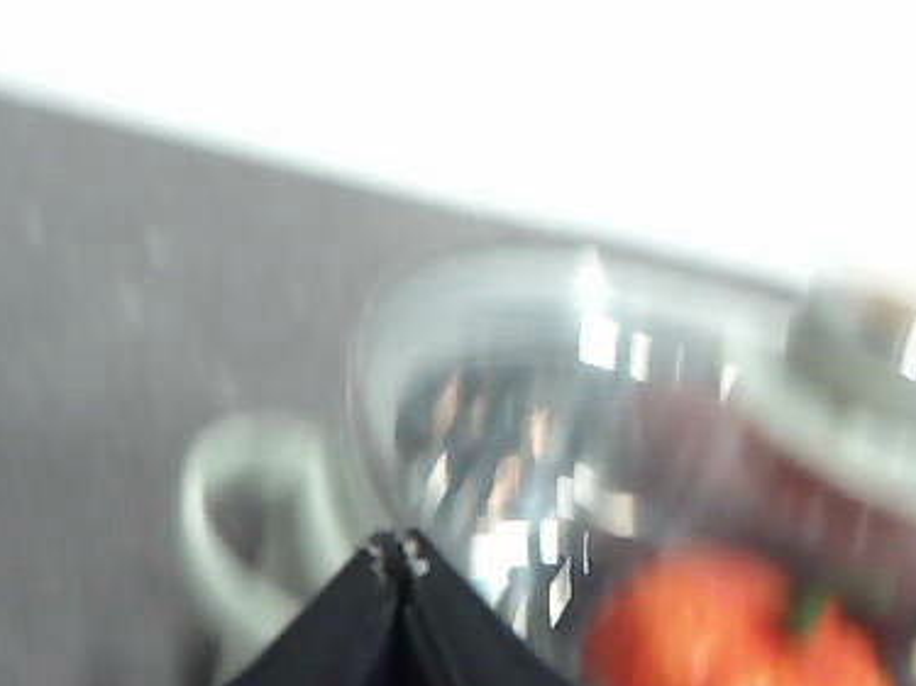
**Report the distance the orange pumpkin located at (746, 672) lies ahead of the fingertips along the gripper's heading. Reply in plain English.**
To be level with the orange pumpkin located at (746, 672), the gripper must still advance 11.5 cm.

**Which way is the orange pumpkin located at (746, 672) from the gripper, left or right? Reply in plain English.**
Relative to the gripper, the orange pumpkin located at (746, 672) is on the right.

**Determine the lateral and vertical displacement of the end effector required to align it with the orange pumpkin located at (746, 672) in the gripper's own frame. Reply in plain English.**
To line the gripper up with the orange pumpkin located at (746, 672) in its own frame, it should move 8.7 cm to the right and 10.2 cm down.

